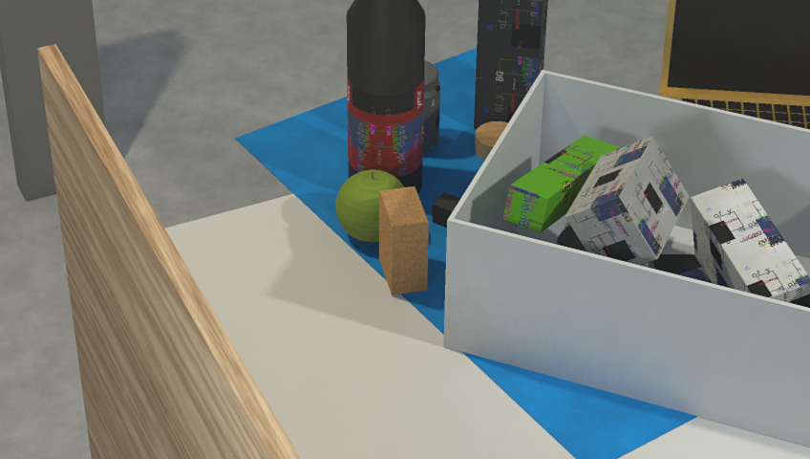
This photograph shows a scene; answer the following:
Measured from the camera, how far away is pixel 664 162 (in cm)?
193.1

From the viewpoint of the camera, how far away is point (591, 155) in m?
2.013

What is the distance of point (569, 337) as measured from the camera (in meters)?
1.913

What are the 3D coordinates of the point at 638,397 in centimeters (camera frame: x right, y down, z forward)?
(24.1, 17.3, 192.5)

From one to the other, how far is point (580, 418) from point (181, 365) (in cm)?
43.7

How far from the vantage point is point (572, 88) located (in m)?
2.097

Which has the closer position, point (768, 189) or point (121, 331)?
point (121, 331)

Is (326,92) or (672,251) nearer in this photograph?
(672,251)

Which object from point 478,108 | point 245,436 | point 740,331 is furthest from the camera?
point 478,108

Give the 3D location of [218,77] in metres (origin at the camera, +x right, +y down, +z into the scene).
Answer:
(-0.392, -0.318, 3.922)

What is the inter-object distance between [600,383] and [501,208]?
0.243 meters

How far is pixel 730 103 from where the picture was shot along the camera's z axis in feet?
7.658

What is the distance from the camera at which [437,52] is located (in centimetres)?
401.0

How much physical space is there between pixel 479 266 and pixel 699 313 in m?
0.230

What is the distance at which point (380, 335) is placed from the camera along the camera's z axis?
2.004m

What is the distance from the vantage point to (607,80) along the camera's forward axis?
3928mm

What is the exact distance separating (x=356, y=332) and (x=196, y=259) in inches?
8.66
